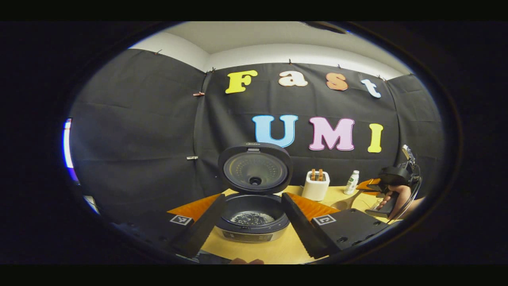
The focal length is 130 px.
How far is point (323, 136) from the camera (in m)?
0.829
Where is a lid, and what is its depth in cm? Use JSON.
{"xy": [254, 163], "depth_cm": 41.5}
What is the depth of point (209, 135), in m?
1.046
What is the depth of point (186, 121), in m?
0.978
